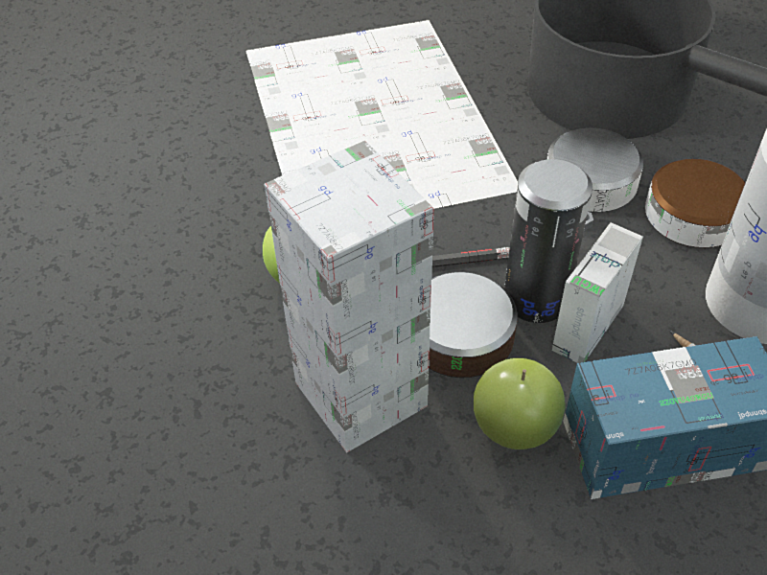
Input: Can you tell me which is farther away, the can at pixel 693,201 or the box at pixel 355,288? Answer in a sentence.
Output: Between the can at pixel 693,201 and the box at pixel 355,288, the greater distance from the camera belongs to the can.
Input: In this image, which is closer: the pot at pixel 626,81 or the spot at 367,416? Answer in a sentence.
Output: Weighing the pot at pixel 626,81 against the spot at 367,416 for camera distance, the nearer is the spot at 367,416.
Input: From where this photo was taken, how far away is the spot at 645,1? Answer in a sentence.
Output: From the look of it, the spot at 645,1 is 36.6 inches from the camera.
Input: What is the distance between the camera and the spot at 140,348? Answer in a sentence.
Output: Along the camera's viewing axis, the spot at 140,348 is 28.1 inches out.
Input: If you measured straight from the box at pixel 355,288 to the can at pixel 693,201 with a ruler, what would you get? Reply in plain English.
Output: Straight-line distance, the box at pixel 355,288 to the can at pixel 693,201: 14.8 inches.
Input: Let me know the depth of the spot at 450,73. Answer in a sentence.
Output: From the viewpoint of this photo, the spot at 450,73 is 37.4 inches away.
